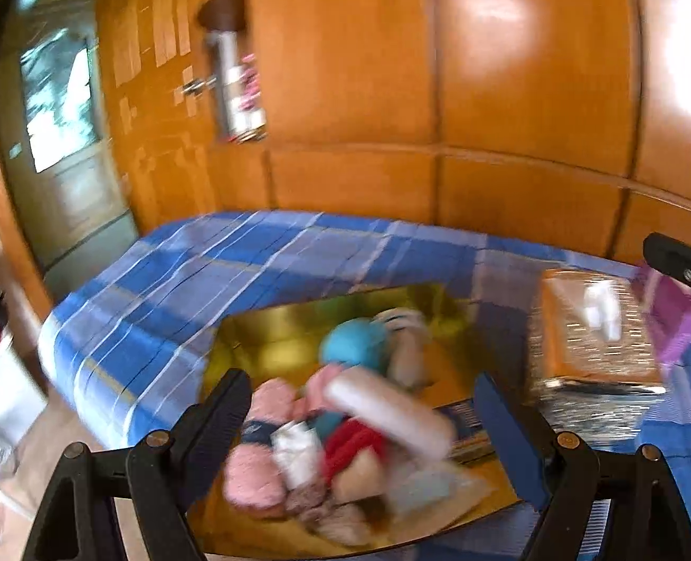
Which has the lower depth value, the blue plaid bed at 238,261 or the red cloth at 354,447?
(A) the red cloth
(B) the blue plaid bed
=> A
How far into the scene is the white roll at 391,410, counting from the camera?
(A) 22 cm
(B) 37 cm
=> A
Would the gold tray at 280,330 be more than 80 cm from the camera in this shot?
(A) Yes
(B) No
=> B
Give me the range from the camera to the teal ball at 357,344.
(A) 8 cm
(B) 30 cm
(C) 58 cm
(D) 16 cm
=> B
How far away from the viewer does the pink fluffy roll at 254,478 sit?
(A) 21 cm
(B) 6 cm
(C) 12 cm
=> A
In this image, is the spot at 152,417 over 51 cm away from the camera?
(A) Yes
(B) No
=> B
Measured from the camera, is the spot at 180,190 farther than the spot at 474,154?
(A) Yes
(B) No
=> A
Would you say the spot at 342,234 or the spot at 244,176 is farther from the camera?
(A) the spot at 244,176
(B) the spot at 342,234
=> A
